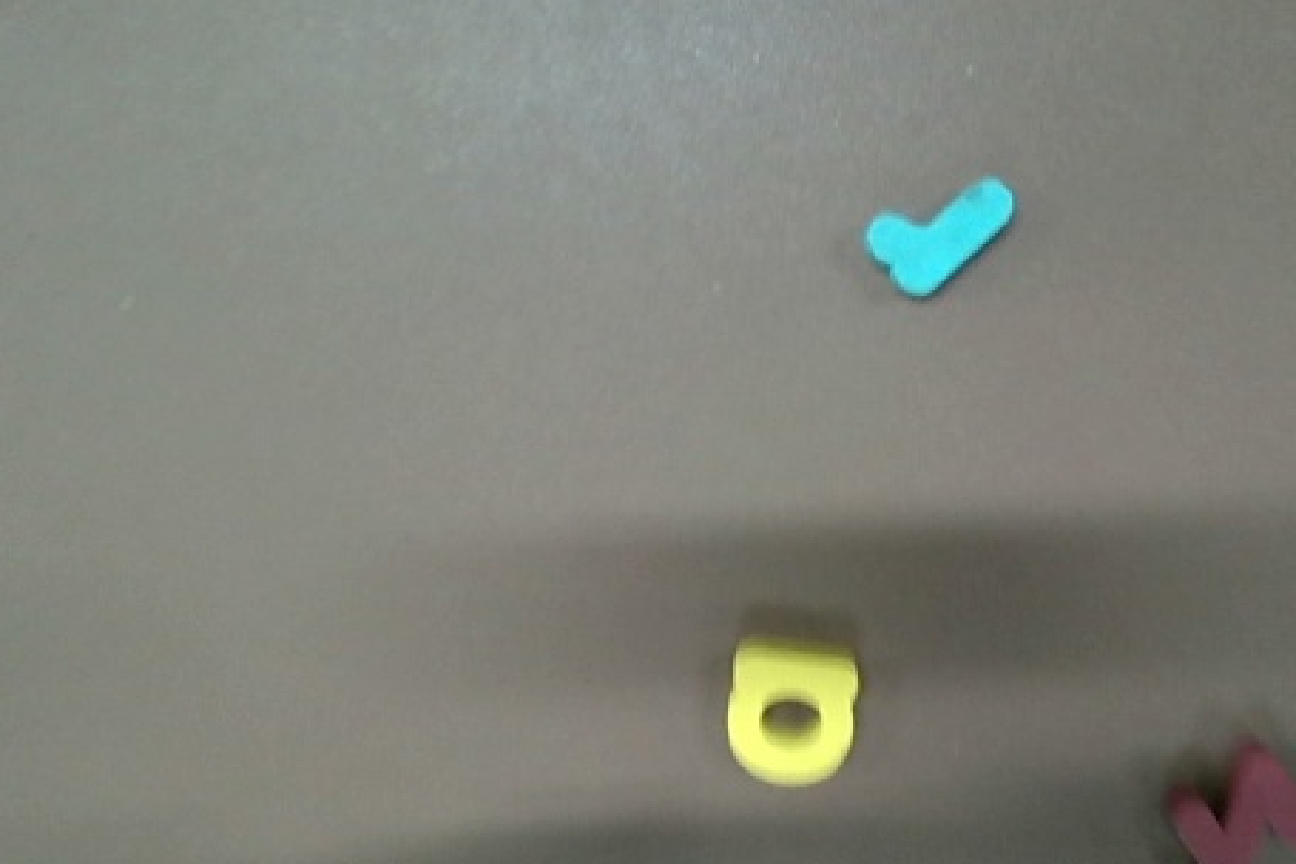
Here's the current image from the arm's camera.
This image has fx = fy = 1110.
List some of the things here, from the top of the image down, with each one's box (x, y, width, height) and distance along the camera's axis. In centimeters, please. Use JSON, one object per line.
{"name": "blue plastic check mark", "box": [864, 179, 151, 119], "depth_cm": 19.6}
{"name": "yellow plastic letter", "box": [728, 639, 130, 148], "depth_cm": 21.7}

